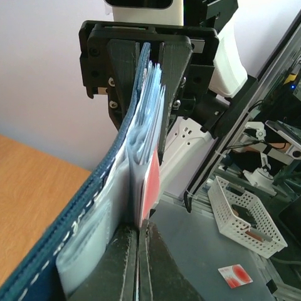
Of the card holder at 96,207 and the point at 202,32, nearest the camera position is the card holder at 96,207.
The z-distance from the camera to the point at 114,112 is 18.6 centimeters.
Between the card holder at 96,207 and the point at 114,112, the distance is 12.5 centimeters.
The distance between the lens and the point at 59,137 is 75.8 centimeters.
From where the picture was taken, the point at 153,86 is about 11.0 centimeters away.
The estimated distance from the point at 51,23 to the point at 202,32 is 60.0 centimeters.
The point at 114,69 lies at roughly 15.1 centimeters from the camera.
